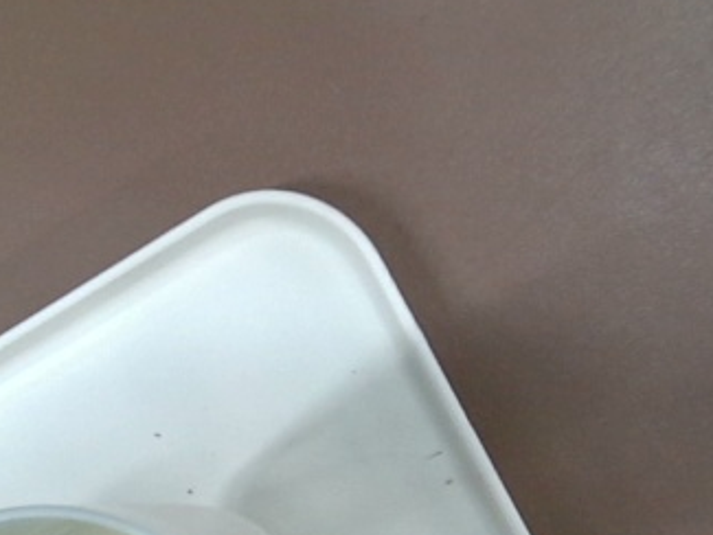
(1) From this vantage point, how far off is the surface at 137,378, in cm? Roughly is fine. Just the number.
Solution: 24
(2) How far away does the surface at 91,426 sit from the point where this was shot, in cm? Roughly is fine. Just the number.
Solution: 24
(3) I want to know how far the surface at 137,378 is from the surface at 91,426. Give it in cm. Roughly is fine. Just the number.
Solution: 2
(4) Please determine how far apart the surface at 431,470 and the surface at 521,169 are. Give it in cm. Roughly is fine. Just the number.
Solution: 8
